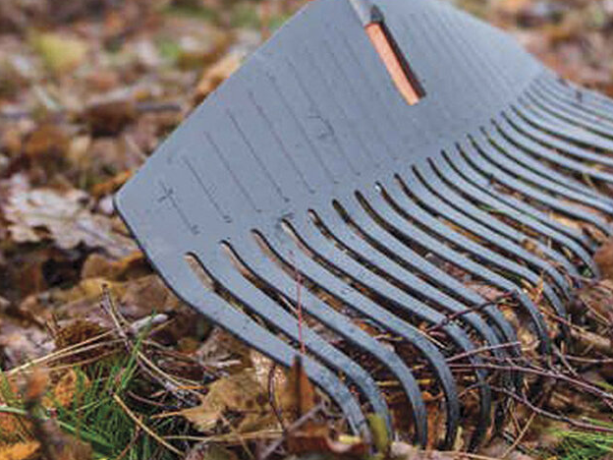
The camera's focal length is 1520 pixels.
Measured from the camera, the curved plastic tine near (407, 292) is 93cm away.
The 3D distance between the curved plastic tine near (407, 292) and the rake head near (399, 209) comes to 8cm.
